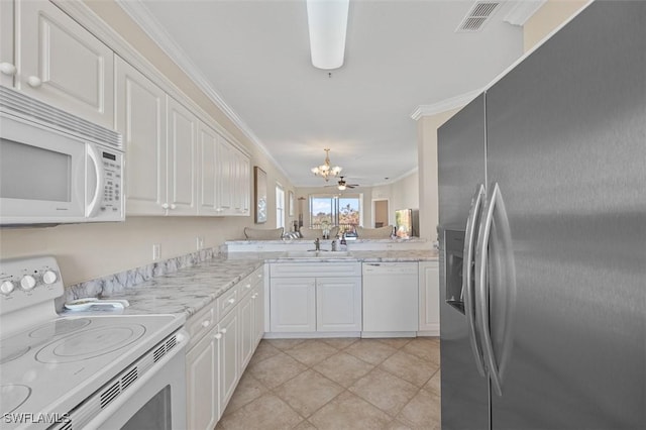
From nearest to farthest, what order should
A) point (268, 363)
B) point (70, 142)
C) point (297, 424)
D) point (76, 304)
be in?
1. point (70, 142)
2. point (76, 304)
3. point (297, 424)
4. point (268, 363)

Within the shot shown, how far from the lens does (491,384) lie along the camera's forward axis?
0.93 m

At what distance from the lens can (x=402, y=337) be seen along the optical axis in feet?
10.2

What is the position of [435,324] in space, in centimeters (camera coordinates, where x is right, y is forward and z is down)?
(121, 304, 118)

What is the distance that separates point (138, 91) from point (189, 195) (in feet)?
2.46

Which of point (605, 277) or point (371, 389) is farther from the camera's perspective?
point (371, 389)

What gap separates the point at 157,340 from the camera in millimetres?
1010

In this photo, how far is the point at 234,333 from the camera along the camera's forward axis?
2.00m

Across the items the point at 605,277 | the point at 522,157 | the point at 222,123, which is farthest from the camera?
the point at 222,123

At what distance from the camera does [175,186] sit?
1834mm

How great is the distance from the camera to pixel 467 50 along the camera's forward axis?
2.40 m

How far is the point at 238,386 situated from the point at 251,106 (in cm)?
298

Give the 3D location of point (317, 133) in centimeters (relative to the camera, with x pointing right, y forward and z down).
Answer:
(-9, 468, -135)

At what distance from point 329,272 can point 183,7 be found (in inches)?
98.6

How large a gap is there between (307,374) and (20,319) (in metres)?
1.92

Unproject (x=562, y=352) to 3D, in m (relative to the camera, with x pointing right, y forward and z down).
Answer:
(0.54, 0.63, 0.31)

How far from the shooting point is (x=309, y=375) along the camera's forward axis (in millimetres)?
2352

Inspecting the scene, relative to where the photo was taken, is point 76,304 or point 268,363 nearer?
point 76,304

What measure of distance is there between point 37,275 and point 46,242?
0.18 m

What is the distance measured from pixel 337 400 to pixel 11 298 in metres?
1.91

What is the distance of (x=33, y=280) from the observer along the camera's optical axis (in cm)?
108

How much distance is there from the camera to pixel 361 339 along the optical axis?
3.06 meters

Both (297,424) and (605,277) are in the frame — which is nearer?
(605,277)
